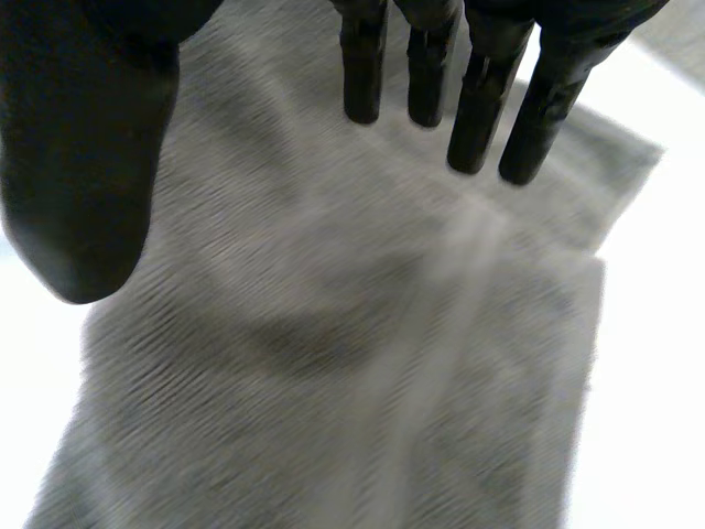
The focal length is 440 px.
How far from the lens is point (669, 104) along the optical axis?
54.0 centimetres

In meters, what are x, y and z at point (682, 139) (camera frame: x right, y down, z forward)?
(0.373, -0.136, 0.481)

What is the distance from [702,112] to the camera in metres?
0.558

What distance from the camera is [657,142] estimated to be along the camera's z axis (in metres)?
0.454

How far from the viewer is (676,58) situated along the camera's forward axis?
64.5 centimetres

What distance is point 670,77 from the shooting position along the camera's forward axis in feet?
2.025

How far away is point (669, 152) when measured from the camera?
44.8 centimetres

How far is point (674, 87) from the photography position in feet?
1.934

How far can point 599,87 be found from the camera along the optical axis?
1.652 ft

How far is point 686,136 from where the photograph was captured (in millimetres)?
493
